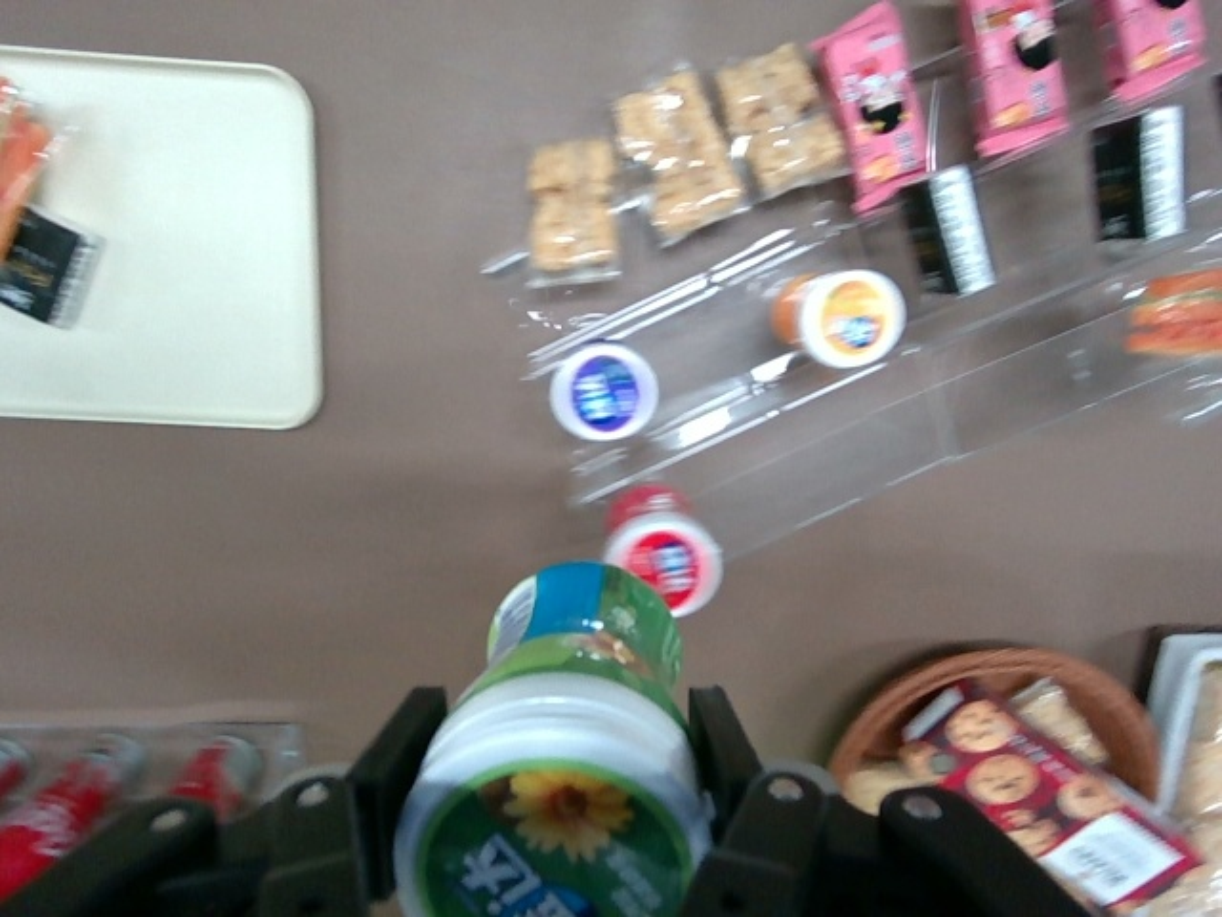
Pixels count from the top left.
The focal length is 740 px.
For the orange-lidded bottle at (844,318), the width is 6 centimetres.
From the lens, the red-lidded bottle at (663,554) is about 38 centimetres away.
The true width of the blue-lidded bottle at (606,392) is 6 centimetres.
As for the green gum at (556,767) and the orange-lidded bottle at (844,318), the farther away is the orange-lidded bottle.
